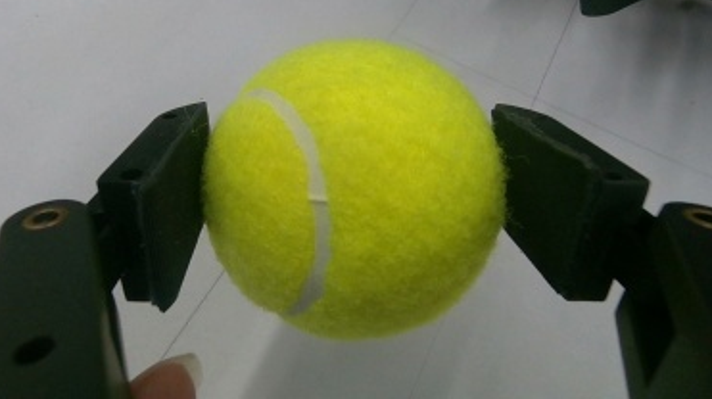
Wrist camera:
Relative to the camera, the yellow-green tennis ball sits at a depth of 8.0 centimetres.
The real width of the yellow-green tennis ball is roughly 6.8 centimetres.
